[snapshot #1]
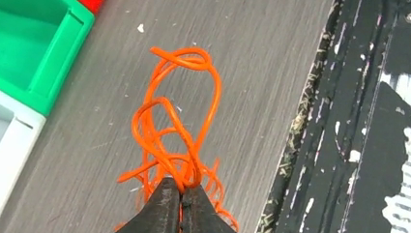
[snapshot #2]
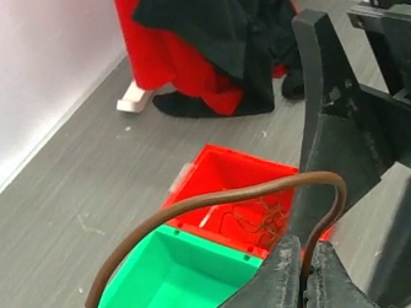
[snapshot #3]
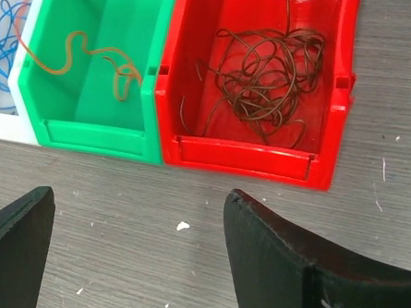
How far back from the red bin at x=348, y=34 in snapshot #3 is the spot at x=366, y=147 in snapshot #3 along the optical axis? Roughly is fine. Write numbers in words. fifty-six millimetres
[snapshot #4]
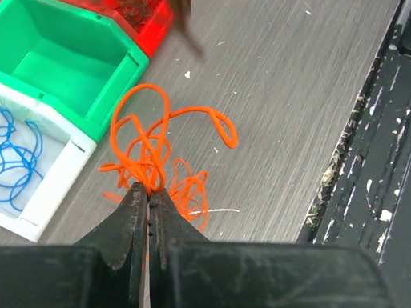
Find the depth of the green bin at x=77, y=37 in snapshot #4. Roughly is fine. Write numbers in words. four hundred seven millimetres
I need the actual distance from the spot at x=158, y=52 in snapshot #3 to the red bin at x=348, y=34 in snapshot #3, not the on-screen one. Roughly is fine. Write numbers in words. one hundred twenty-one millimetres
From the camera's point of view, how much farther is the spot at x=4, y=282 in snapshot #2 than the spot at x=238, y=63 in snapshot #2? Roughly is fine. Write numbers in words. one hundred seventeen millimetres
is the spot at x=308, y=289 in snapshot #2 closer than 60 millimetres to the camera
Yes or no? no
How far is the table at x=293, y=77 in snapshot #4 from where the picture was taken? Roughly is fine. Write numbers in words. four hundred forty millimetres
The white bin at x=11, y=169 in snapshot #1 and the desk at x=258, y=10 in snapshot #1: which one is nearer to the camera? the white bin
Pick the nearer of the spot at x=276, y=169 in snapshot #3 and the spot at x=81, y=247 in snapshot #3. the spot at x=276, y=169 in snapshot #3
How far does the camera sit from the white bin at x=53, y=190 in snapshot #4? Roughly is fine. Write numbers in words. three hundred thirty-two millimetres
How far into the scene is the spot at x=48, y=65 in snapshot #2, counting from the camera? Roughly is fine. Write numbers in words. eight hundred sixty-one millimetres
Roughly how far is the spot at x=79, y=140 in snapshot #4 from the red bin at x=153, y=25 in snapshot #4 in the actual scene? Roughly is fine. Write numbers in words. one hundred sixty-eight millimetres
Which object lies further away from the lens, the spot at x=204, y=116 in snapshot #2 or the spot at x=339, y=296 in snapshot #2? the spot at x=204, y=116 in snapshot #2
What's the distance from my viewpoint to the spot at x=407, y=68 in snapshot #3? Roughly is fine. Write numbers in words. three hundred twenty millimetres
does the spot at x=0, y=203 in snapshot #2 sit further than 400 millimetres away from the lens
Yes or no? yes
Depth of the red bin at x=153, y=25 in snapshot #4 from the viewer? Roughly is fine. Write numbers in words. four hundred nine millimetres
